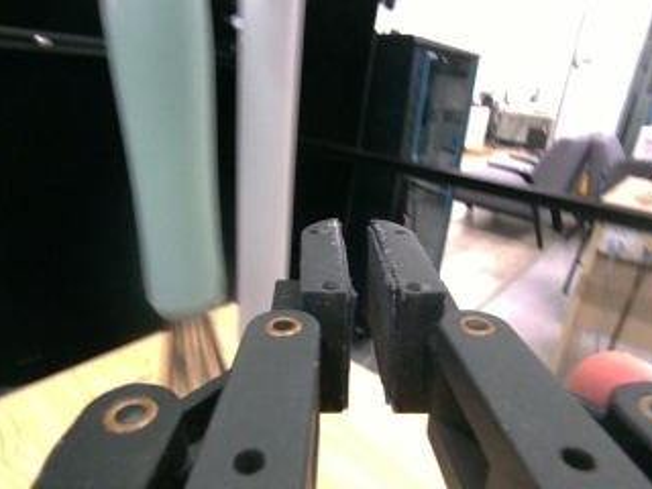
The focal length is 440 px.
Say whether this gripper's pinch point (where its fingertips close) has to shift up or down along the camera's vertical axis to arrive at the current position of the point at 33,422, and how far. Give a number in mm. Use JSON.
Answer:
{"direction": "down", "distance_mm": 179}

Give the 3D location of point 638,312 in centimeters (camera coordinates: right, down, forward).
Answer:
(93.1, 20.3, 130.2)

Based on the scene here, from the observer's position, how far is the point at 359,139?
145.2cm

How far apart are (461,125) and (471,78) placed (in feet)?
0.630

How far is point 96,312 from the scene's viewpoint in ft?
4.031

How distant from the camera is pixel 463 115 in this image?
6.210 feet

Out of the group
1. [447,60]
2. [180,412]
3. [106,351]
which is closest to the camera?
[180,412]

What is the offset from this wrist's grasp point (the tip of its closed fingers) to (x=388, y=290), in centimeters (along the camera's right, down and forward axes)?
(0.1, 0.2, -3.4)

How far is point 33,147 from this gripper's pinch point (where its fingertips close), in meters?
1.116

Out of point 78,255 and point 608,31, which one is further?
point 608,31

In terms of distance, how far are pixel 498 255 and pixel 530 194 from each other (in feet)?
6.451

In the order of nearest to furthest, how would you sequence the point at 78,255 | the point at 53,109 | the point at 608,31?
1. the point at 53,109
2. the point at 78,255
3. the point at 608,31

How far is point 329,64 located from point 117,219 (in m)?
0.766

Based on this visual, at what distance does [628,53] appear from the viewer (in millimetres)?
3865

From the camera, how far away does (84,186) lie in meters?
1.095

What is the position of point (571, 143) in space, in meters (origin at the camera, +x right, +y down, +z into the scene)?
(1.620, -0.666, 2.893)

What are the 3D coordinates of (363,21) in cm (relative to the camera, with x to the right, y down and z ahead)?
(11.4, -66.9, 132.1)

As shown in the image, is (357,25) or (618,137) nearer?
(357,25)

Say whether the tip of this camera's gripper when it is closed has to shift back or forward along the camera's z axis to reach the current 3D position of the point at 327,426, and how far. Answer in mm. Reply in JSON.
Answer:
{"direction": "forward", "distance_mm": 375}

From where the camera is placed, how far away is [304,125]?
140.9 centimetres

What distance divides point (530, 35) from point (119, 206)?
14.606ft

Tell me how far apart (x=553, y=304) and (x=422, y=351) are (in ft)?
8.185

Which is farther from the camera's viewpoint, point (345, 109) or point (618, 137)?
point (618, 137)

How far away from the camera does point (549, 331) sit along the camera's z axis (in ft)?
6.624

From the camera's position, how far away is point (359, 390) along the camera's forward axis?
0.550 meters

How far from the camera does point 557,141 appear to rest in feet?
9.591

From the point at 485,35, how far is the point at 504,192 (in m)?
4.221
